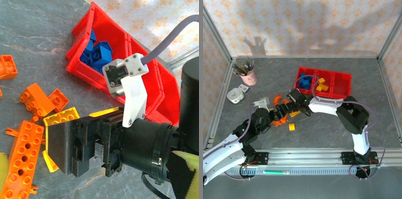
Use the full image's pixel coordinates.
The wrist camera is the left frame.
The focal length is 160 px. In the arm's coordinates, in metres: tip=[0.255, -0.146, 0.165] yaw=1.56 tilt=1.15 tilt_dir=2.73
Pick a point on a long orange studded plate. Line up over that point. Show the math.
Long orange studded plate: at (24, 162)
Spot straight below the gripper: (10, 178)
Gap right in the image ≈ 0.013 m
Gap up in the image ≈ 0.019 m
Image right, in the arm's axes = (cos(yaw), sin(yaw)) = (cos(1.56), sin(1.56)) = (0.011, 1.000)
Image up, in the arm's axes = (-sin(yaw), cos(yaw)) = (-1.000, 0.011)
Move = gap right · image right + gap up · image up = 0.013 · (0.011, 1.000) + 0.019 · (-1.000, 0.011) = (-0.019, 0.013) m
Target = tip + move = (0.255, -0.146) + (-0.019, 0.013) = (0.236, -0.133) m
Distance to move = √((-0.019)² + 0.013²) = 0.023 m
Lined up before moving (within 0.02 m)? 0.023 ≥ 0.02, so no
